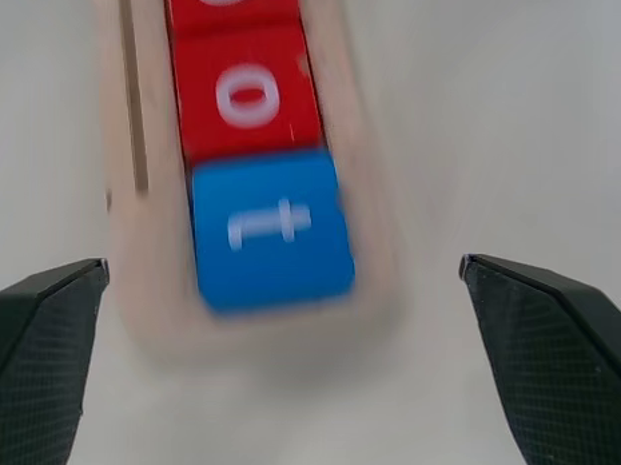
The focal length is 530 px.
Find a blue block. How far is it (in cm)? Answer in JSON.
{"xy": [267, 217], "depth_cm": 10.9}
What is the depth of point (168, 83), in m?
0.13
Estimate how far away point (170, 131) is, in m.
0.12
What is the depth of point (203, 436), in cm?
12.3
